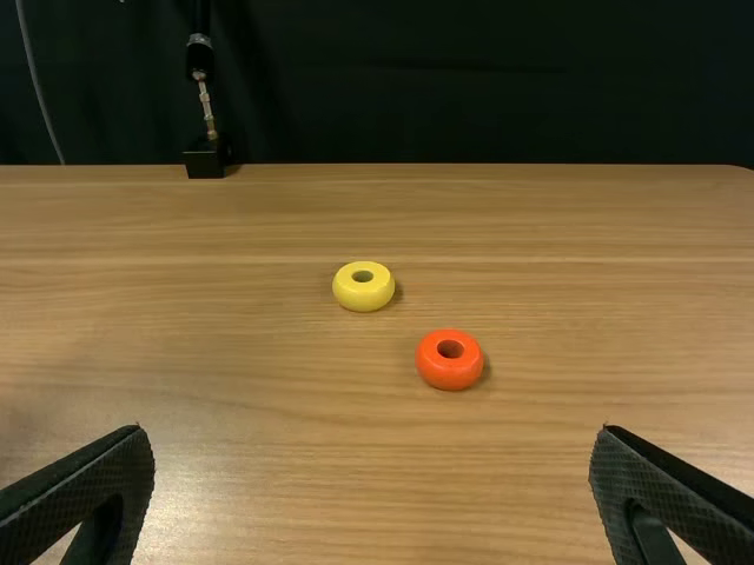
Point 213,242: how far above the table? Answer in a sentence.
Measured up from the table, point 213,242 is at 0mm.

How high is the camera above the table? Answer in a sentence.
The lens's height over the table is 228mm.

